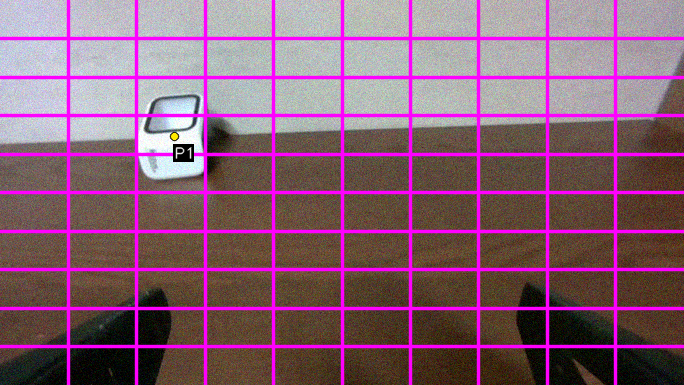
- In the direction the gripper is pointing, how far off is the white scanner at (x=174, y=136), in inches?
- 15.1 inches
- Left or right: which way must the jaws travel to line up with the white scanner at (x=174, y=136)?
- Left
